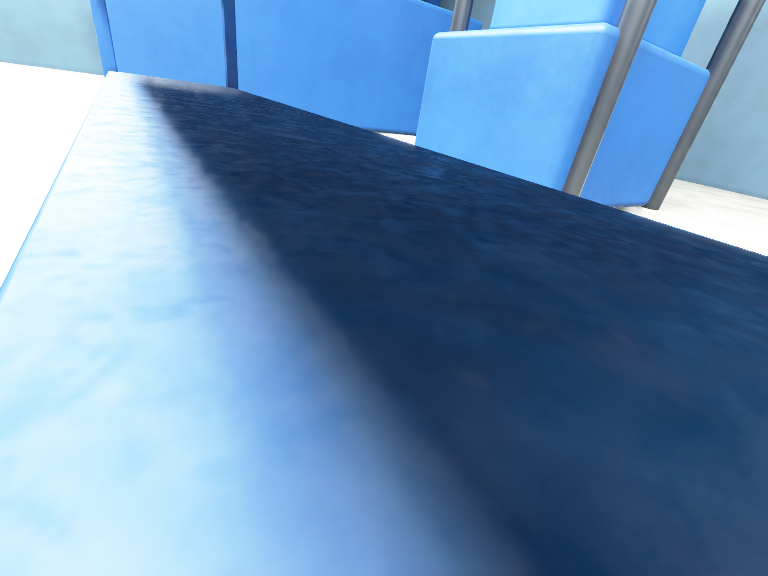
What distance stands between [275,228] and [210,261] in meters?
0.064

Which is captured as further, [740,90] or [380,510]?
[740,90]

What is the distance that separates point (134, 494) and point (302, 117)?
111.2 centimetres

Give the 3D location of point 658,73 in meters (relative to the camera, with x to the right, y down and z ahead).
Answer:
(1.179, -0.921, 1.550)

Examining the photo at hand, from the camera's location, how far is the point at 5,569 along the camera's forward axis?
70mm

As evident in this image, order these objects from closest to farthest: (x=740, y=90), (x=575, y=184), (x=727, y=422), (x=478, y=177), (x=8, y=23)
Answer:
(x=727, y=422)
(x=478, y=177)
(x=575, y=184)
(x=740, y=90)
(x=8, y=23)

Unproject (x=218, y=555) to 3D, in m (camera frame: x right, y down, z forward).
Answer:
(-0.035, 0.057, 0.077)

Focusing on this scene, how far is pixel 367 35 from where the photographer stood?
3308 millimetres

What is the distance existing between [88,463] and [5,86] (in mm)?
4264

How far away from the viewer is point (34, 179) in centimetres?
105.3

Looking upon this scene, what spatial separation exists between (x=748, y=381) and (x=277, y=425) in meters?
0.206

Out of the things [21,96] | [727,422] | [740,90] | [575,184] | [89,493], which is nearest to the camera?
[89,493]

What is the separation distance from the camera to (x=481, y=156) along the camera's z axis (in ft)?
5.896

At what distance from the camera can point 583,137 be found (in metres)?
1.474

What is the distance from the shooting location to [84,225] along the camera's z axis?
208mm

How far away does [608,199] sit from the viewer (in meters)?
1.829

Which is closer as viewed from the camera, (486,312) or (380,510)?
(380,510)

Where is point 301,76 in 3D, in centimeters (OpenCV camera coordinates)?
(-72.7, -186.4, 317.9)

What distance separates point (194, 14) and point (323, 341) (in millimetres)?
3462

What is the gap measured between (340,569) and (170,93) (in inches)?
55.07

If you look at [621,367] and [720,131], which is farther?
[720,131]

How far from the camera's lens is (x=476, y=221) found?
33.5 cm

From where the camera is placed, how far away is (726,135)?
365.0cm
